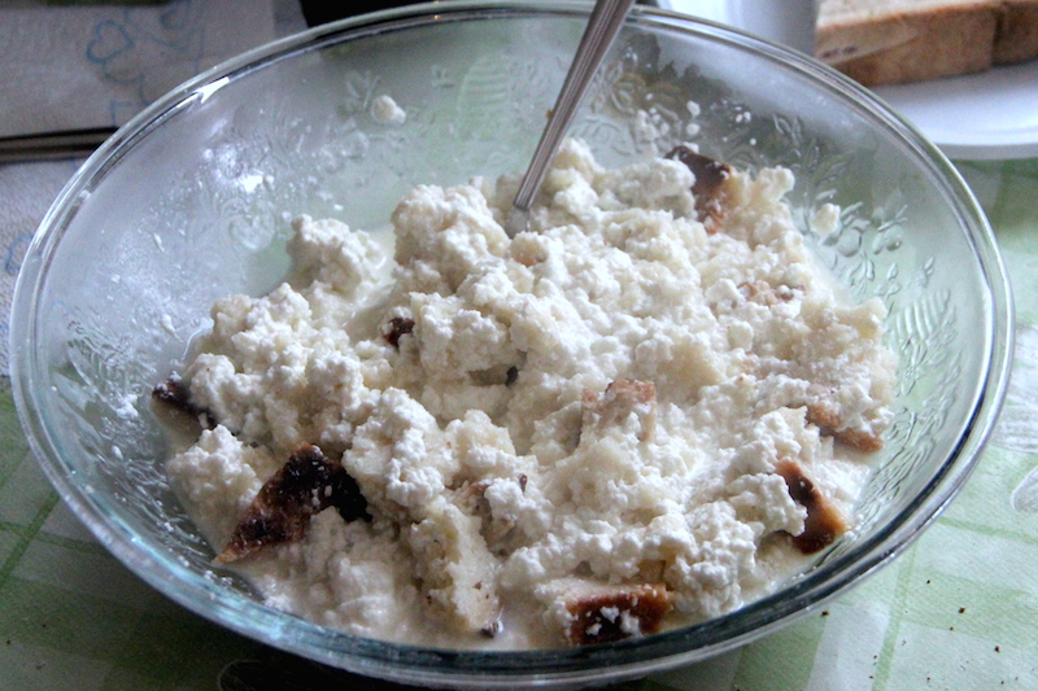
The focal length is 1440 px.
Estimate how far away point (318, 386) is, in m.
0.331
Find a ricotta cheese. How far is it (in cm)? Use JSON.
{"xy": [544, 411], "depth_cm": 33.8}
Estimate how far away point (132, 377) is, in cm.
36.2
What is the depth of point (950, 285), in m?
0.360
